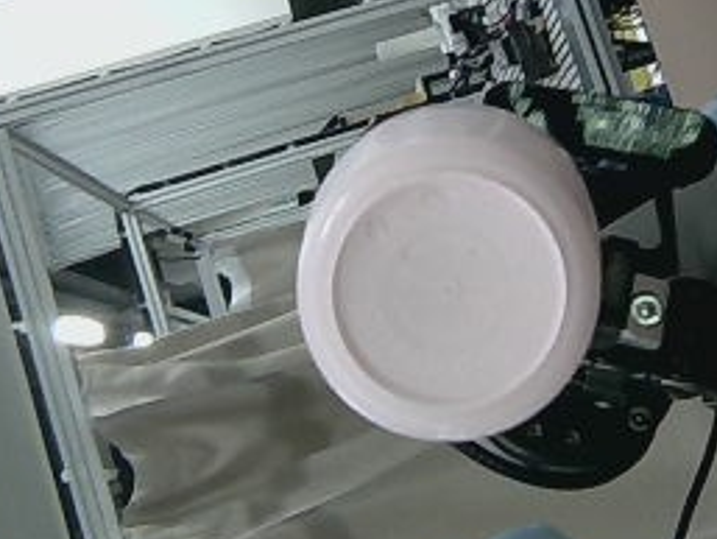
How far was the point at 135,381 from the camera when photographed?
6.581 feet

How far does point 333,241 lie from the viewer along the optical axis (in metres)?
0.402

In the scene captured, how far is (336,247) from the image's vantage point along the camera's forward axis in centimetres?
40.2

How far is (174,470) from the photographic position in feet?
6.563

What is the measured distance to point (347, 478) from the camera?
1.988 metres

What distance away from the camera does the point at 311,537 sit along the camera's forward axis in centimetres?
199.7

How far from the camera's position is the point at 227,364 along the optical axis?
2004 millimetres

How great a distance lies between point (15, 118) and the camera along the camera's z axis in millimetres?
2179
